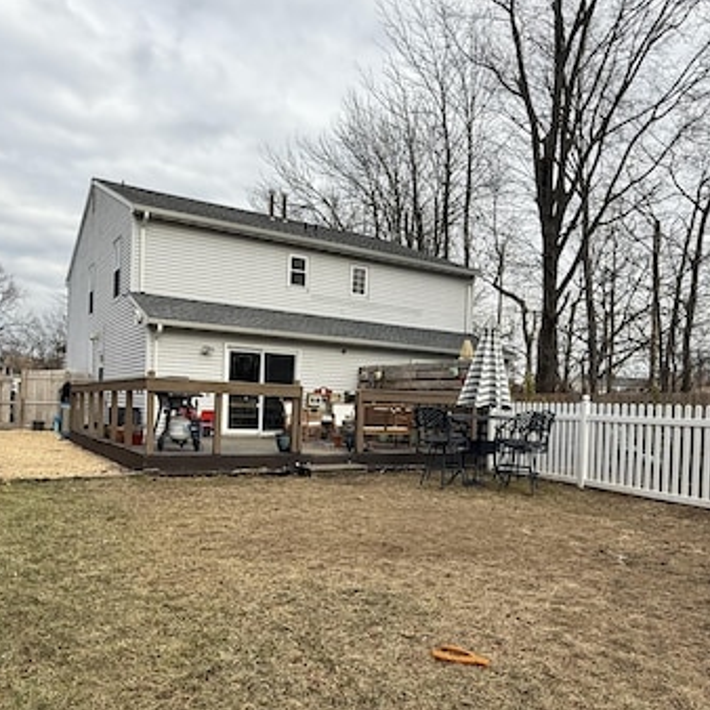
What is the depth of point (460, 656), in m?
2.910
